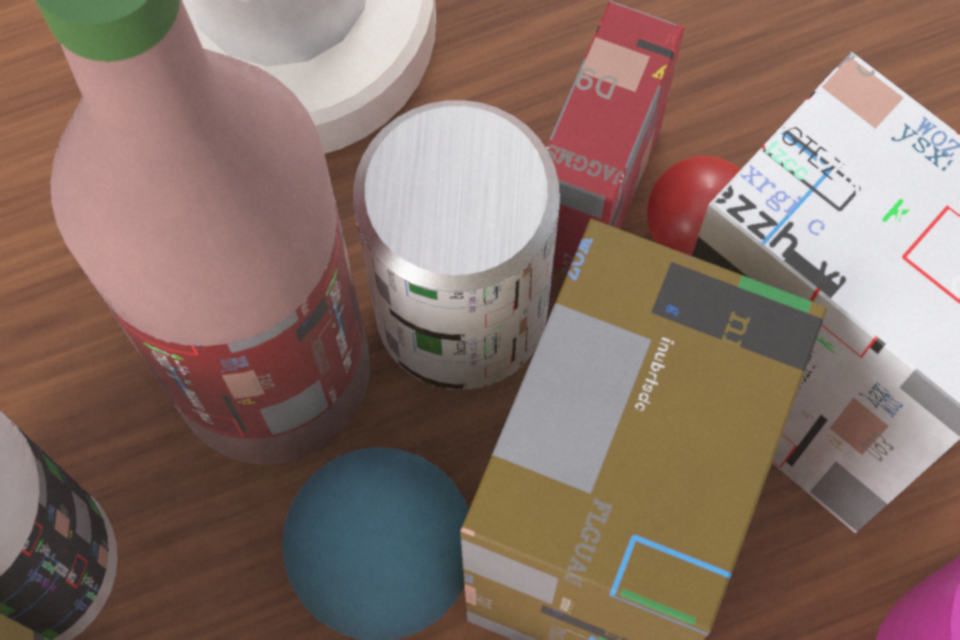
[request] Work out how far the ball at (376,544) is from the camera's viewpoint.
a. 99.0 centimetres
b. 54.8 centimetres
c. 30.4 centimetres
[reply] b
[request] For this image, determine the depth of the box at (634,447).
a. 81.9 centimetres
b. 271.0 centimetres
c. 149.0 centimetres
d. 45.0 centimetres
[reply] d
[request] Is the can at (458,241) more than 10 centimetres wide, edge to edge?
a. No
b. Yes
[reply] a
